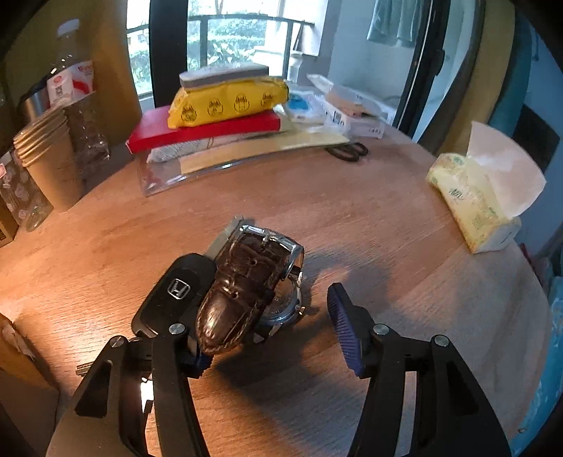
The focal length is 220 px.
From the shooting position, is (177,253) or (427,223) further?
(427,223)

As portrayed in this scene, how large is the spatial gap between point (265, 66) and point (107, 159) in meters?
0.244

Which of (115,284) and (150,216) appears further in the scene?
(150,216)

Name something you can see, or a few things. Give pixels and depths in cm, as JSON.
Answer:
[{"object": "red book", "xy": [203, 129], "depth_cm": 20.8}, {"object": "brown leather-strap watch", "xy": [250, 292], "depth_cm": 7.5}, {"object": "black Honda car key", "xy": [175, 293], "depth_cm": 10.8}]

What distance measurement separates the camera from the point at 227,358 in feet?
0.338

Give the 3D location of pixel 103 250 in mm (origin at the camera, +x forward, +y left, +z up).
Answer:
(138, 145, -17)

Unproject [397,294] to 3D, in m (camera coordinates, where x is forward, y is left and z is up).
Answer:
(0.133, -0.084, -0.046)

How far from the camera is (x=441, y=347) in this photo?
0.184 feet

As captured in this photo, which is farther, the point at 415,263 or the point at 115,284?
the point at 415,263

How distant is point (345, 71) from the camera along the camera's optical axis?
163.4cm

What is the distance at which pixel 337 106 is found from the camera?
0.853 feet

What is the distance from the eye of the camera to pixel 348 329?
0.082m

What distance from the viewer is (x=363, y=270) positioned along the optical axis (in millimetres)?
145

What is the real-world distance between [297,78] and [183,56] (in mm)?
1739

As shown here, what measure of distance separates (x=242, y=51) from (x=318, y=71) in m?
0.794

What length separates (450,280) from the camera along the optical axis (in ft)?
0.457

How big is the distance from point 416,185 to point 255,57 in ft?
7.441

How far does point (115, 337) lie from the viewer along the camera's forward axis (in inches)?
2.47
